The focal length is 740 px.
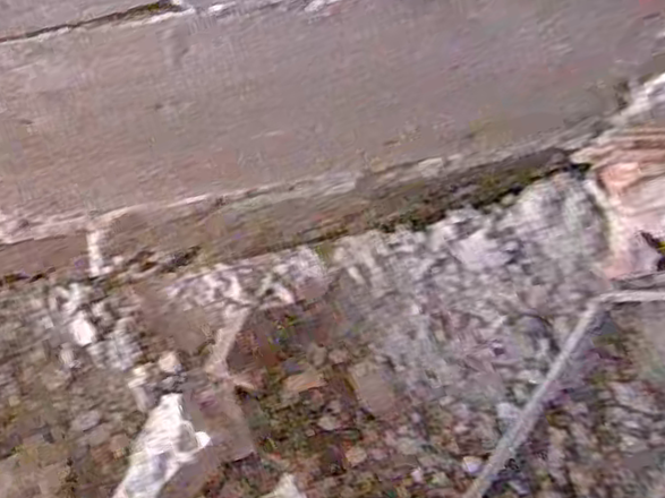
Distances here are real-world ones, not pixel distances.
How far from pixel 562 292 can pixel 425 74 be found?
324 millimetres

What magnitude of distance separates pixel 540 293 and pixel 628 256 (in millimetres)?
79

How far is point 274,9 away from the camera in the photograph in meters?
0.40

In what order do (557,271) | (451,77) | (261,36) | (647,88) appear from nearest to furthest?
(261,36) < (451,77) < (647,88) < (557,271)

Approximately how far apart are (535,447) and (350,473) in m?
0.16

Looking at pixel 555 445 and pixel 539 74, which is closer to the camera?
pixel 539 74

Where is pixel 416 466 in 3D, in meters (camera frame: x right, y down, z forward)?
(0.067, 0.191, 0.678)

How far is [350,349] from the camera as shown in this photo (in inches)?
27.76

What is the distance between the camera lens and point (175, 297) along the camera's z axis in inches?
26.95

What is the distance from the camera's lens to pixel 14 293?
0.65 meters

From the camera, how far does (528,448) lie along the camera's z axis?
697 mm

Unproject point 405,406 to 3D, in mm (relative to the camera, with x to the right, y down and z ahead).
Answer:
(59, 143, 697)

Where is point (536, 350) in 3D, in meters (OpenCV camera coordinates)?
(0.173, 0.094, 0.735)

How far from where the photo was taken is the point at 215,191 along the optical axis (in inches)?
21.82

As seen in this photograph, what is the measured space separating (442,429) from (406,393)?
4.3cm

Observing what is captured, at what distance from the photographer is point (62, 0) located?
33.8cm

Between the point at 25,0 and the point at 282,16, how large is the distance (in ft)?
0.44

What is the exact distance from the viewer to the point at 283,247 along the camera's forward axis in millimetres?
702

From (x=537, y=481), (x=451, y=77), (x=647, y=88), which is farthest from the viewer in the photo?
(x=537, y=481)

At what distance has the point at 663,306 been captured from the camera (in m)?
0.77

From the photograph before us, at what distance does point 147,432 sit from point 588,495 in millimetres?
371

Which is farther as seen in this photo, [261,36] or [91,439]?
[91,439]

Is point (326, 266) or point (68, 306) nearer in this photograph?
point (68, 306)
